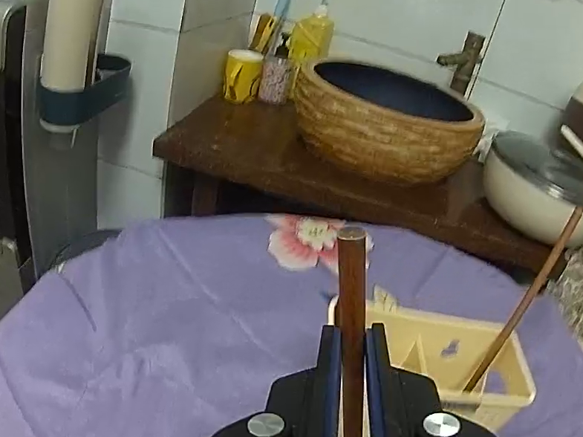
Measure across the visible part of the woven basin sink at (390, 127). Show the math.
Real size: about 36.8 cm
Edge pixels: (289, 89), (469, 158)
Size in the image = sqrt((469 - 289)^2 + (158 - 89)^2) = 193 px
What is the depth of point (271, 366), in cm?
42.5
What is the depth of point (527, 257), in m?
0.793
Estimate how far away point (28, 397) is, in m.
0.298
